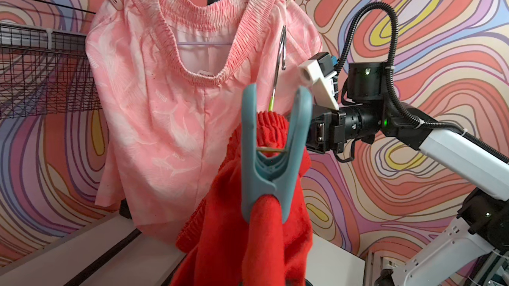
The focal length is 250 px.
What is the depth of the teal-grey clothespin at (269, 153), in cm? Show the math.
Actual size ≈ 2.1 cm
Edge pixels: (241, 152), (302, 156)
Size in pixels = √((302 − 241)² + (156 − 152)²) = 61 px
Distance = focal length × actual size ÷ size in pixels = 250 × 2.1 ÷ 61 = 8.6 cm
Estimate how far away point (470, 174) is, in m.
0.433
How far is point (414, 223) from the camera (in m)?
0.818
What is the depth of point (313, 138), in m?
0.417
